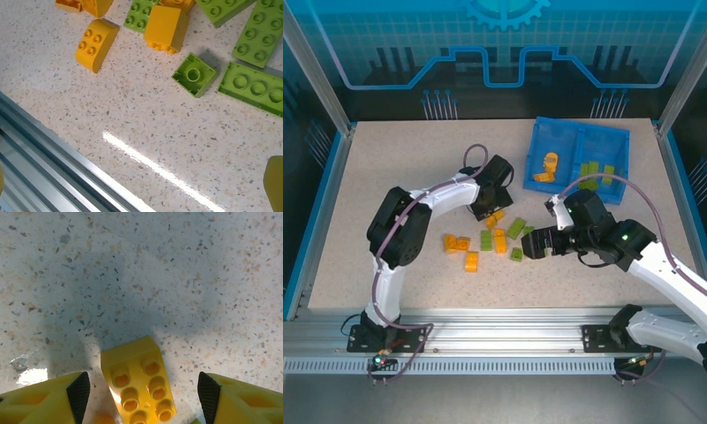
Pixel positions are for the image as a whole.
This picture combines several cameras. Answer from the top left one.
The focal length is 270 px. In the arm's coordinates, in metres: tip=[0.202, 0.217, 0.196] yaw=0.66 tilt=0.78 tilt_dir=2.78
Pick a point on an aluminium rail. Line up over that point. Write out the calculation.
Aluminium rail: at (46, 136)
Where the gripper would land: (221, 137)
Offset right in the picture ≈ -0.230 m
Offset up in the picture ≈ -0.003 m
Picture right, in the arm's axes = (cos(yaw), sin(yaw)) = (cos(0.66), sin(0.66)) = (0.790, 0.613)
Picture up, in the arm's axes = (-sin(yaw), cos(yaw)) = (-0.613, 0.790)
Move = offset right × picture right + offset up × picture up = -0.230 × (0.790, 0.613) + (-0.003) × (-0.613, 0.790) = (-0.180, -0.143) m
New position = tip + move = (0.202, 0.217) + (-0.180, -0.143) = (0.022, 0.074) m
Length of the move = √((-0.180)² + (-0.143)²) = 0.230 m
Already lined up (within 0.02 m)? 0.230 ≥ 0.02, so no
